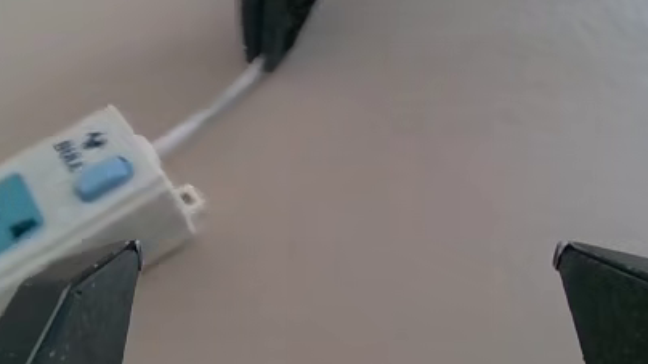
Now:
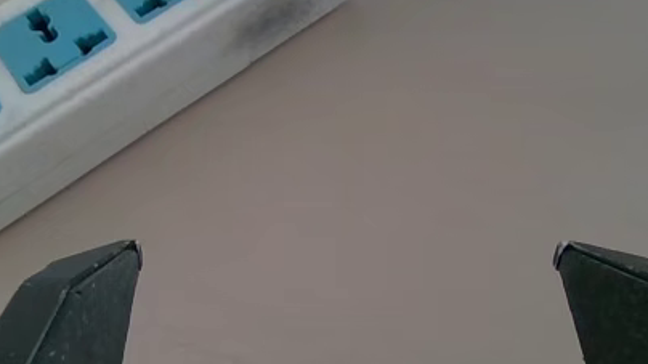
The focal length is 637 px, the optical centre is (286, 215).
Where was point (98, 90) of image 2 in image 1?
hidden
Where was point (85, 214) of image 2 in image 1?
out of view
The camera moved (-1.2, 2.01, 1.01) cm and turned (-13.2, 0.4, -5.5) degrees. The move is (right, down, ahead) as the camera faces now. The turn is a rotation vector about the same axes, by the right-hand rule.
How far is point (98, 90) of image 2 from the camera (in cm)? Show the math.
In image 1: hidden, so can't triangulate
Depth: about 20.0 cm
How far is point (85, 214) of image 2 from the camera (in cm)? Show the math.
In image 1: out of view, so can't triangulate
Depth: about 21.4 cm
